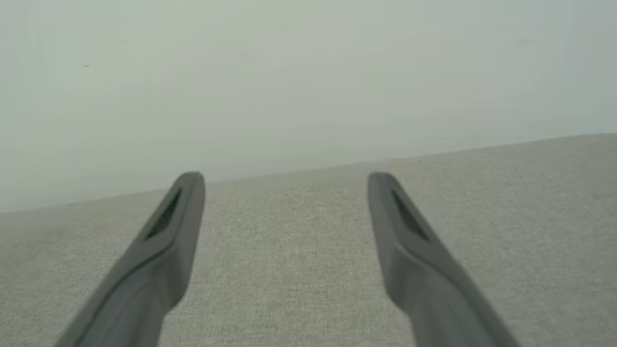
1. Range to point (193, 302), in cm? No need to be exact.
around 31 cm
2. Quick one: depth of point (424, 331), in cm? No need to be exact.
around 8 cm
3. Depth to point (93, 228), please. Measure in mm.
around 453 mm
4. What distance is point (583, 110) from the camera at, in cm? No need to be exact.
around 62 cm
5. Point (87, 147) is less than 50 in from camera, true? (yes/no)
yes
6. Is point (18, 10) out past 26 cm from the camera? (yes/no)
yes
